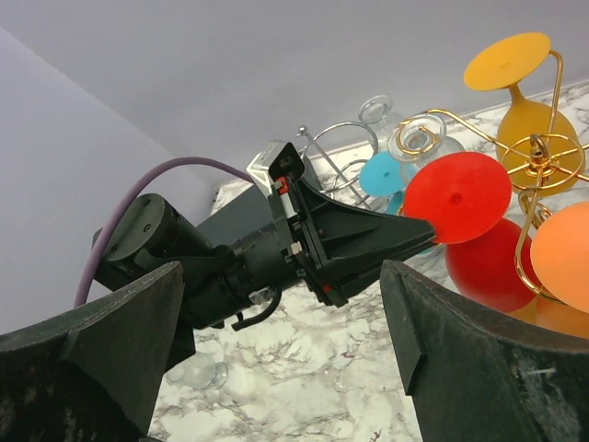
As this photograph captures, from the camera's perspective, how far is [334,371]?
63.9 cm

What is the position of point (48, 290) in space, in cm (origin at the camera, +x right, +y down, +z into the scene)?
(-54.1, 14.5, 77.5)

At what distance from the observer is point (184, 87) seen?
2.808 ft

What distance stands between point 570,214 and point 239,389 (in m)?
0.68

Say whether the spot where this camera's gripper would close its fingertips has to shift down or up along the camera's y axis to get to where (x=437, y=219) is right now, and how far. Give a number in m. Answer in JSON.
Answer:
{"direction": "up", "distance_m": 0.022}

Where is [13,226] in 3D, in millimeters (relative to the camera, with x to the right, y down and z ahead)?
(-590, 7, 740)

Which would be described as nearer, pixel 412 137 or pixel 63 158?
pixel 412 137

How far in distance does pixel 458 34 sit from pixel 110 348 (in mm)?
731

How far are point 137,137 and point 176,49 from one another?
1.102 feet

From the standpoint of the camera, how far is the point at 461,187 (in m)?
0.26

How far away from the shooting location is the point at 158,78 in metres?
0.85

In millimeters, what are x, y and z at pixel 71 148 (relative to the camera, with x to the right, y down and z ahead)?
(-543, -180, 858)

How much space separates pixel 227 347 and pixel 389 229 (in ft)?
2.12

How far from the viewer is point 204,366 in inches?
29.19

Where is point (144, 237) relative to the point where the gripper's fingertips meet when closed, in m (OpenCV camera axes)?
(-0.093, -0.011, 0.084)

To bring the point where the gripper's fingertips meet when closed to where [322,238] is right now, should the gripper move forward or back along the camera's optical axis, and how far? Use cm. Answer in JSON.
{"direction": "forward", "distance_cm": 12.1}

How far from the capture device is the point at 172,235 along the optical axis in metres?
0.24

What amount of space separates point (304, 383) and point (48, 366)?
65.0 centimetres

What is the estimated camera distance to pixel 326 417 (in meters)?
0.61

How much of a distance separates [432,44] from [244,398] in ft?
2.51

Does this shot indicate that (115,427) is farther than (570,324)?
No

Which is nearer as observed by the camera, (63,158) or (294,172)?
(294,172)

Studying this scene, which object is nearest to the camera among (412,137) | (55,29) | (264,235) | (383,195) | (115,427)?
(115,427)

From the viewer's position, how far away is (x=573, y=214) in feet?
0.75

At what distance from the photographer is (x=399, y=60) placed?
2.281ft

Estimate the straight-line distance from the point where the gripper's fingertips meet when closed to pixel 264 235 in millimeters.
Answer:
143

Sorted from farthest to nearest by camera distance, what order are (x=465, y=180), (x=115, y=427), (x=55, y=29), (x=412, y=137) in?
(x=55, y=29) → (x=412, y=137) → (x=465, y=180) → (x=115, y=427)
